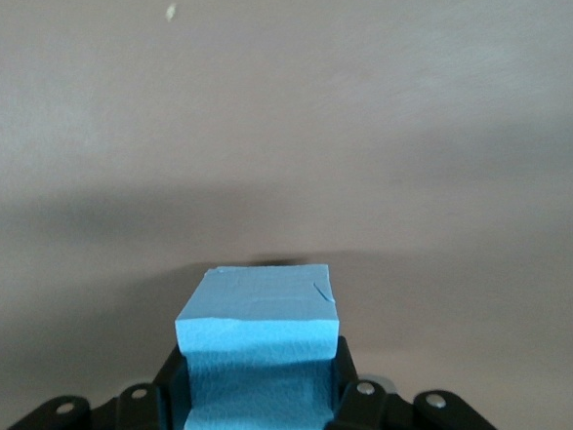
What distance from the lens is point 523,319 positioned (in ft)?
0.75

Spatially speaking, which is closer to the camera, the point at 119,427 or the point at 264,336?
the point at 119,427

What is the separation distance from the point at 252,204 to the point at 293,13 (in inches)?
4.08

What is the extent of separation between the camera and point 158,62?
200 mm

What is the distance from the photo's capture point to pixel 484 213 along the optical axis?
0.711ft

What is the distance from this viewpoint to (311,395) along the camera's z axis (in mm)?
137

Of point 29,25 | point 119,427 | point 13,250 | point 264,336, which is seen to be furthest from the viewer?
point 13,250

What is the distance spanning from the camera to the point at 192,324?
0.13 meters

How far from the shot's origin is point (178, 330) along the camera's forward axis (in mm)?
134

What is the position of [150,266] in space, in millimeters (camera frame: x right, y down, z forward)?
(-80, 30, 222)

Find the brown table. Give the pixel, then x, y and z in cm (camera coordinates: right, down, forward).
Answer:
(286, 128), at (0.0, -4.8, 20.8)

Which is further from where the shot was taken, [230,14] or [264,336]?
[230,14]

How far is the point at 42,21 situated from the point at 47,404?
0.19 m

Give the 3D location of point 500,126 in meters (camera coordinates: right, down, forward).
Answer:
(0.118, -0.049, 0.207)

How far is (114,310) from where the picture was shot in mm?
227

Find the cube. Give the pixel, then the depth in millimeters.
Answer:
(259, 356), 134 millimeters

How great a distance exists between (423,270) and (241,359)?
13.3 cm

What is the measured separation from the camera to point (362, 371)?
0.773 ft

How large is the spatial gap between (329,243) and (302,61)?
101 mm
